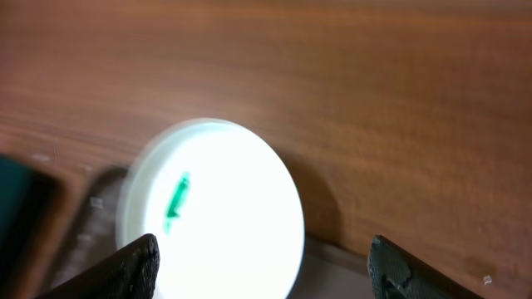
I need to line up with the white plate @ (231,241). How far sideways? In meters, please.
Around 0.03 m left.
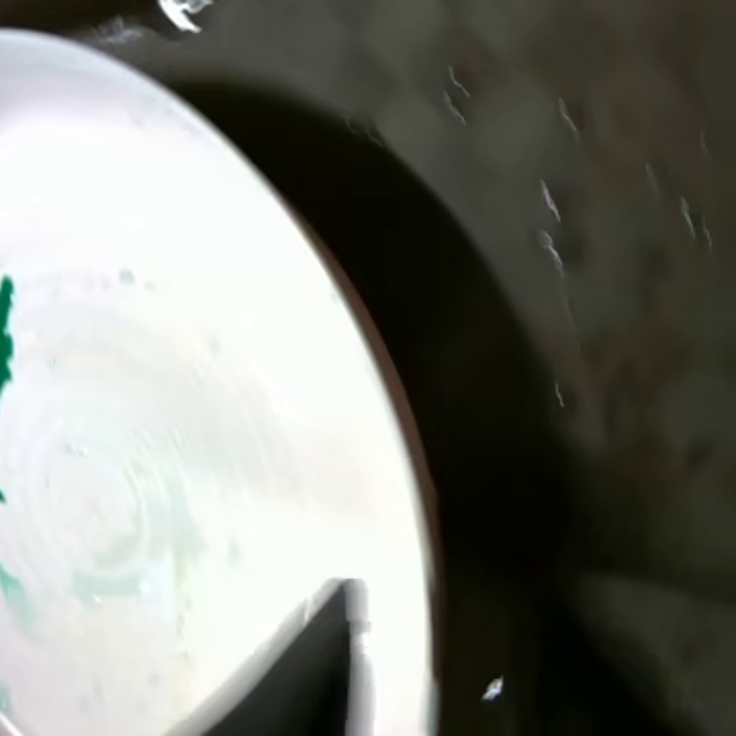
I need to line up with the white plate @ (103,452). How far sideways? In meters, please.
Around 0.07 m left.
